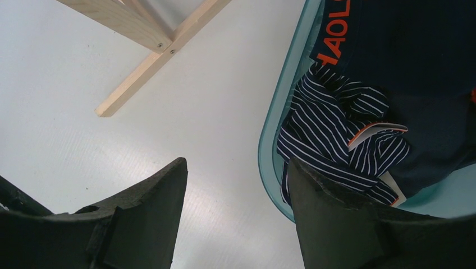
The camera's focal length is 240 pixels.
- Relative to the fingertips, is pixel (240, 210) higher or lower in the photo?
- Lower
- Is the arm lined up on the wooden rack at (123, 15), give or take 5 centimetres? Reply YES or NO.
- NO
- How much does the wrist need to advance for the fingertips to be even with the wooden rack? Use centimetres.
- Around 13.7 centimetres
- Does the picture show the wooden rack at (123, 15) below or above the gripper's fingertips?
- Above
